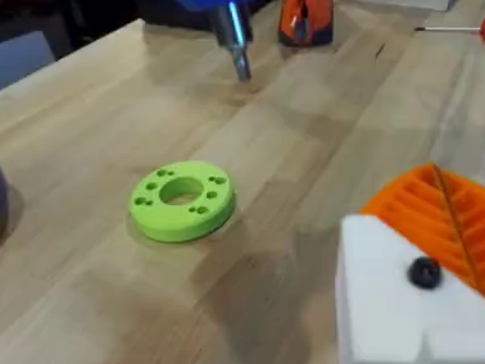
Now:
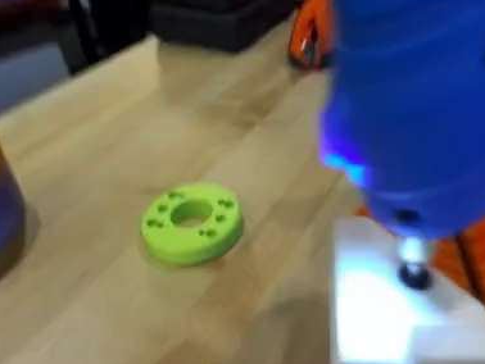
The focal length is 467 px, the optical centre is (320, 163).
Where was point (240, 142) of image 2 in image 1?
[231, 120]
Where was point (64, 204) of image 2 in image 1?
[49, 185]
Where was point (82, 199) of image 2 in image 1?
[67, 179]
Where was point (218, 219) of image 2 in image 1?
[210, 196]
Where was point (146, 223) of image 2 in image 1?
[134, 202]
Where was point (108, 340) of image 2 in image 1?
[96, 320]
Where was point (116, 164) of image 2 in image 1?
[102, 144]
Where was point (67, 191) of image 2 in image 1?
[51, 172]
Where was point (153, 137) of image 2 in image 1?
[140, 117]
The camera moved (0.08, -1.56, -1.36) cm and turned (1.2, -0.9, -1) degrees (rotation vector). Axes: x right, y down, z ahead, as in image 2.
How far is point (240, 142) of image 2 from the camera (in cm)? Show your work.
Same point in image 1: (231, 120)
Lens distortion: small
With the camera's turn undone = (231, 120) rotated by (-1.2, 0.9, 1) degrees = (239, 128)
Disparity in y = 128 - 142 = -14 px
Pixels from centre = 128 - 163 = -35 px
Depth = (focal length * move down - pixels from centre * move ahead) / disparity = (467 * (-1.56) - (-35) * (-1.36)) / (-14) = (-728.52 - 47.6) / (-14) = -776.12 / (-14) = 55.4 cm
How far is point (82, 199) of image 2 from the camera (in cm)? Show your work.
Same point in image 1: (67, 179)
Lens distortion: small
With the camera's turn undone = (67, 179) rotated by (-1.2, 0.9, 1) degrees = (76, 184)
Disparity in y = 184 - 199 = -15 px
Pixels from centre = 184 - 163 = 21 px
Depth = (focal length * move down - pixels from centre * move ahead) / disparity = (467 * (-1.56) - 21 * (-1.36)) / (-15) = (-728.52 - (-28.56)) / (-15) = -699.96 / (-15) = 46.7 cm
